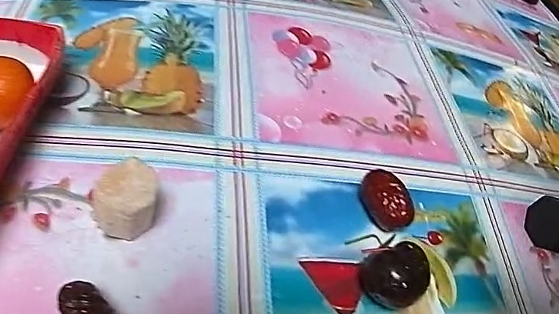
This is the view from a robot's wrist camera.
Input: The pale chunk seen at (127,190) width (centimeters)? Digits only.
Output: 2.6
Input: distance camera the pale chunk seen at (127,190)
Use centimeters. Digits only.
Output: 18.1
